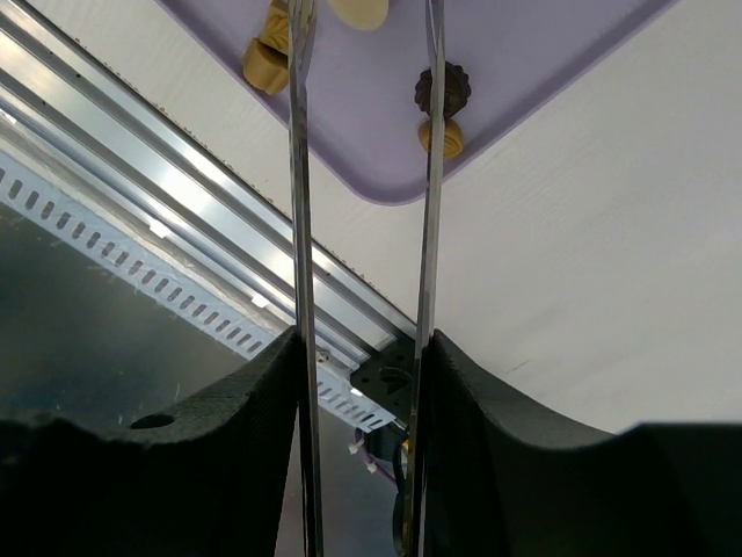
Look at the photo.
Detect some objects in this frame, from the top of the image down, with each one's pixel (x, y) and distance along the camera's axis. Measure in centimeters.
1. orange-brown candy: [275, 34]; 22.2 cm
2. dark brown chocolate candy: [458, 91]; 23.5 cm
3. purple tray: [364, 117]; 25.9 cm
4. pale yellow round object: [453, 143]; 25.1 cm
5. silver aluminum rail: [131, 156]; 28.1 cm
6. white perforated metal strip: [28, 194]; 29.8 cm

